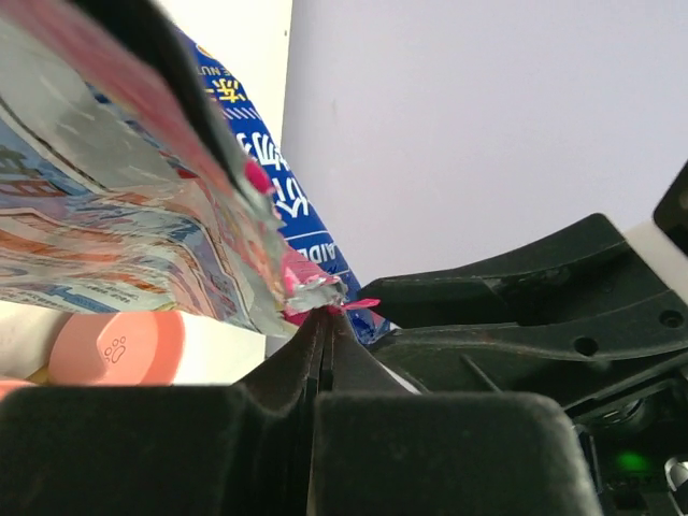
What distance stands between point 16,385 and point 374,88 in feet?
1.919

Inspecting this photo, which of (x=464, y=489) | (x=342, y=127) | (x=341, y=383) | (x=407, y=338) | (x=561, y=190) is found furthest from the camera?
(x=342, y=127)

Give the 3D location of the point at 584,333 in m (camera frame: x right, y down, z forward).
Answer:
(0.089, 0.026, 0.157)

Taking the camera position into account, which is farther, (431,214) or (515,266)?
(431,214)

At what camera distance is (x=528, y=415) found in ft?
0.107

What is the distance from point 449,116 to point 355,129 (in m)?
0.150

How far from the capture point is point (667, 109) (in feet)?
1.831

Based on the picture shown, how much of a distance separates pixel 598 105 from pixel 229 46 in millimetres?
501

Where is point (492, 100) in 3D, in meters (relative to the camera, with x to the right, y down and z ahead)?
(0.216, -0.240, 0.618)

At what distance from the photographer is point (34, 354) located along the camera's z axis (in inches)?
13.50

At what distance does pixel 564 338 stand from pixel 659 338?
33 millimetres

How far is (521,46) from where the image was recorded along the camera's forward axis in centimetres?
59.0

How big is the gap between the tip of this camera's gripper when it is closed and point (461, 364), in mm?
56

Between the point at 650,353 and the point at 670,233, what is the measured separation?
54 mm

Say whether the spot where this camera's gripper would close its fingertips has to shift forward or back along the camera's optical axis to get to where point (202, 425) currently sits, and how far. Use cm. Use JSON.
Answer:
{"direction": "back", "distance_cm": 11.6}

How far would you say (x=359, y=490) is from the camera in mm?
29

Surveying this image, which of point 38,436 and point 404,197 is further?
point 404,197

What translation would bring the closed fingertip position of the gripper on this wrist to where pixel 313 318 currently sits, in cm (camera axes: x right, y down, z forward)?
(-0.4, -0.1, -1.8)

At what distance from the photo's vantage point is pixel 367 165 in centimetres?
69.3

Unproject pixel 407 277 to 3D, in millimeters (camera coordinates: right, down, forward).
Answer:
(26, 6, 177)

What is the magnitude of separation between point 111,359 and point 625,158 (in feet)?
2.249

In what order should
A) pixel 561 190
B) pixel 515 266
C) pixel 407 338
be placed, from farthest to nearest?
pixel 561 190, pixel 515 266, pixel 407 338

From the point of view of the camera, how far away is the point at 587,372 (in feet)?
0.534

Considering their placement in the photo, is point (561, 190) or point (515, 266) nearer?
point (515, 266)

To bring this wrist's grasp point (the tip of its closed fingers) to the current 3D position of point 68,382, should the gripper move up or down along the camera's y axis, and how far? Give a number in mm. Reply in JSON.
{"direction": "down", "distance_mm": 78}

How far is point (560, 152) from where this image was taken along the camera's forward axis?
60.8 centimetres

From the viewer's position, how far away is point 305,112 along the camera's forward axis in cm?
69.9
